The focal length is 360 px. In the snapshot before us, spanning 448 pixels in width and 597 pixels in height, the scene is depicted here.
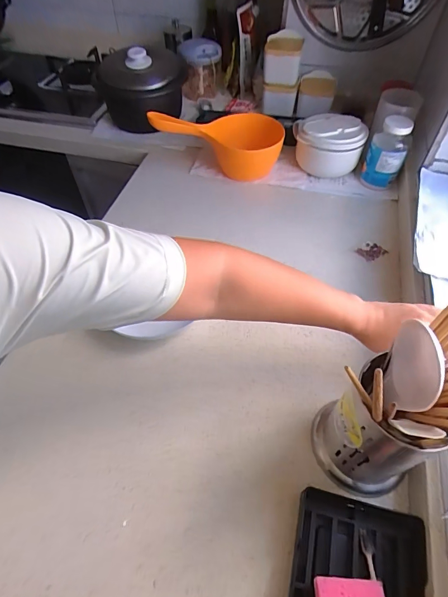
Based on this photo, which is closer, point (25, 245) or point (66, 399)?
point (25, 245)

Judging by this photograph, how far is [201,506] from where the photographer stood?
1.430 ft

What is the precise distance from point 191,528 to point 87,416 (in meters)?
0.201

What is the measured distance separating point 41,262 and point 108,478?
0.339 m

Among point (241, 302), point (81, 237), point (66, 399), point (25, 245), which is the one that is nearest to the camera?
point (25, 245)

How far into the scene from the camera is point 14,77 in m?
1.250

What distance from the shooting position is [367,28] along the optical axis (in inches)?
34.89

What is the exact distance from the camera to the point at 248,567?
39.5 centimetres

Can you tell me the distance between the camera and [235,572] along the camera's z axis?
0.393 metres

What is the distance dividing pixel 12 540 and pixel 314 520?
1.146 ft

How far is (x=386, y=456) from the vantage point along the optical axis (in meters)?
0.357

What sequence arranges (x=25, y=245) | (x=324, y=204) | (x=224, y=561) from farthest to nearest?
1. (x=324, y=204)
2. (x=224, y=561)
3. (x=25, y=245)

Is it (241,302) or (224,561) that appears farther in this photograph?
(224,561)

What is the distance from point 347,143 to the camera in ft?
2.461

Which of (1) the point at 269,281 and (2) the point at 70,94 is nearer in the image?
(1) the point at 269,281

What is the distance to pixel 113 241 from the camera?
0.269 meters

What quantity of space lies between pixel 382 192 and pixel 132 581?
0.812m

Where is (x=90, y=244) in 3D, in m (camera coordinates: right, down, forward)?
(-0.095, -0.038, 0.255)

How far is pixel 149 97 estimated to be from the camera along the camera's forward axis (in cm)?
85.7

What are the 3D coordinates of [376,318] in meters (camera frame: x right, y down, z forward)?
(0.184, 0.025, 0.433)

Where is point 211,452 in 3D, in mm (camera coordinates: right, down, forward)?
(-16, 201, 471)

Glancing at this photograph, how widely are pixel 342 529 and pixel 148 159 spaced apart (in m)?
0.849

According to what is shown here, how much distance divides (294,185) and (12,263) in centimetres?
70.4
